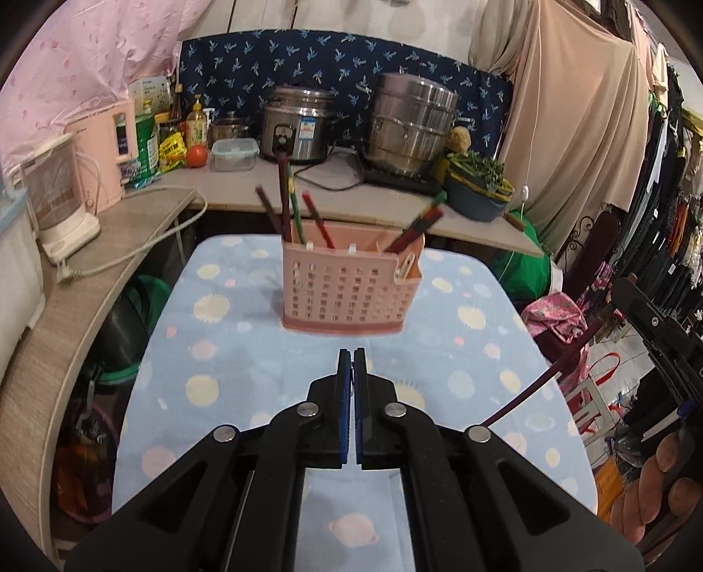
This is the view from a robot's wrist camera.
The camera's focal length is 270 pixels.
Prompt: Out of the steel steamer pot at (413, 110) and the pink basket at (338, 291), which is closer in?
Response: pink basket

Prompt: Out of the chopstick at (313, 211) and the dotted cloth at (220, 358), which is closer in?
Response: chopstick

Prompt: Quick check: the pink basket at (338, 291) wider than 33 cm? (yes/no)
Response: no

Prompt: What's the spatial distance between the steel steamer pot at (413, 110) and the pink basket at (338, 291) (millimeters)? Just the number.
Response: 618

